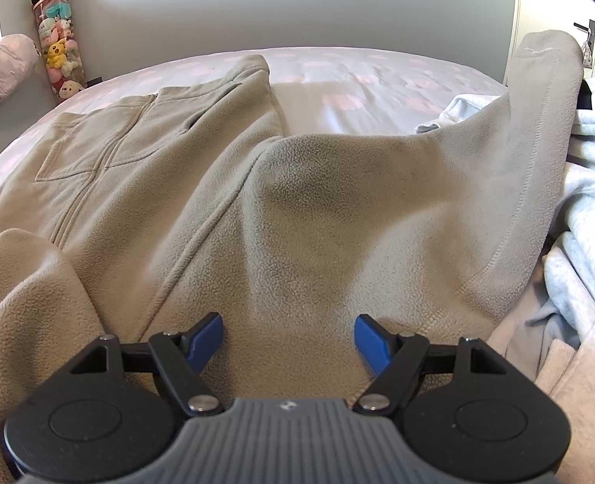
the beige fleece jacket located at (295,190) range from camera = 195 millimetres
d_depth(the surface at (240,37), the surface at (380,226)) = 1224 millimetres
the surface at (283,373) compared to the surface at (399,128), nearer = the surface at (283,373)
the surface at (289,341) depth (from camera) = 154 millimetres
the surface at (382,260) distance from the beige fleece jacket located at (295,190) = 74 millimetres
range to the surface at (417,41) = 1398 millimetres
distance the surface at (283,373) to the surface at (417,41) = 1990 millimetres
